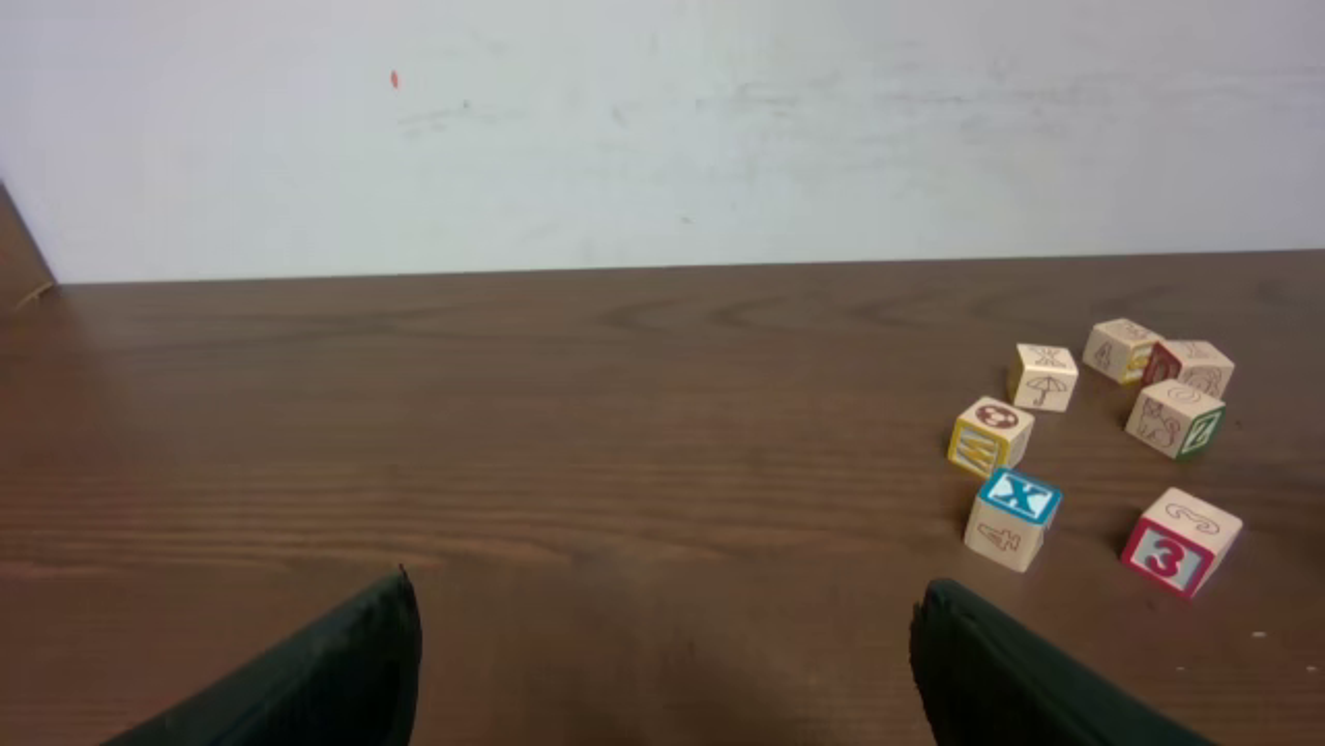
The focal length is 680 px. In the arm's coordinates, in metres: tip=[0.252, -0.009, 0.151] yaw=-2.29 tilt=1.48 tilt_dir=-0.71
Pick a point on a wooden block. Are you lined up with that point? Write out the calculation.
Wooden block: at (1174, 421)
Spot straight below the gripper: below the picture
Error right in the picture ≈ 0.271 m
Error up in the picture ≈ 0.232 m
Picture right, in the arm's axes = (cos(yaw), sin(yaw)) = (cos(-2.29), sin(-2.29)) = (-0.659, -0.752)
Picture up, in the arm's axes = (-sin(yaw), cos(yaw)) = (0.752, -0.659)
Move = error right × picture right + error up × picture up = 0.271 × (-0.659, -0.752) + 0.232 × (0.752, -0.659) = (-0.004, -0.357) m
Goal = tip + move = (0.252, -0.009) + (-0.004, -0.357) = (0.248, -0.366) m
Distance to move = √((-0.004)² + (-0.357)²) = 0.357 m
Lined up (within 0.02 m)? 0.357 ≥ 0.02, so no
